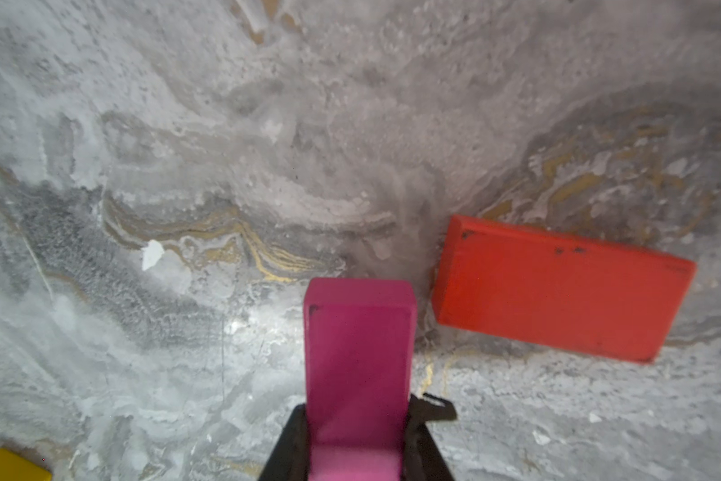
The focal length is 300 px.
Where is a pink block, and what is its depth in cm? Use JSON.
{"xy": [360, 313], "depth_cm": 7.3}
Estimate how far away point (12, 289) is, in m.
0.12
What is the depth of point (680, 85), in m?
0.08
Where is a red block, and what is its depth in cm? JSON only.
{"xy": [531, 285], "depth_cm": 8.2}
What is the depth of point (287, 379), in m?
0.12
